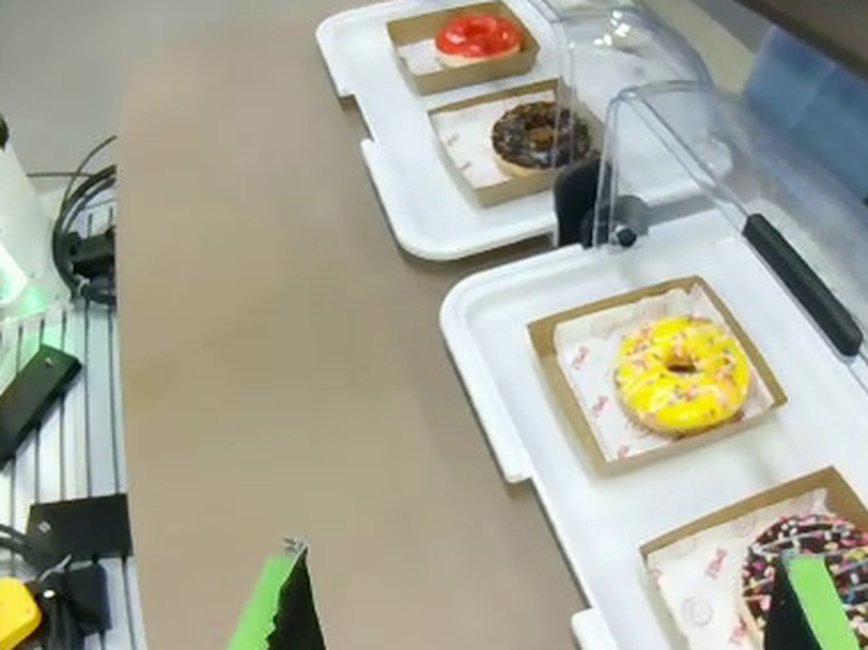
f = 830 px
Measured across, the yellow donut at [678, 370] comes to 90 millimeters.
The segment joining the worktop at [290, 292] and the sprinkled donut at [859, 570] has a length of 478 millimeters.
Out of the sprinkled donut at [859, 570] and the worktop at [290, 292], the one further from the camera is the worktop.
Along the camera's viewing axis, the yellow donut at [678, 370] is 555 millimeters out.
